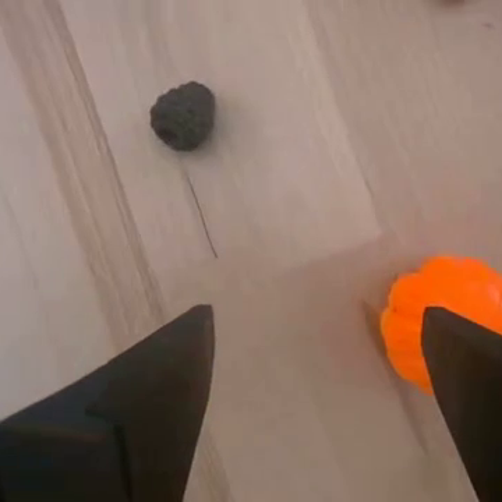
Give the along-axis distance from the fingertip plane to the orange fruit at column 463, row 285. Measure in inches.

1.8 inches

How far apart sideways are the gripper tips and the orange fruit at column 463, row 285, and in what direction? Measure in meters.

right 0.051 meters

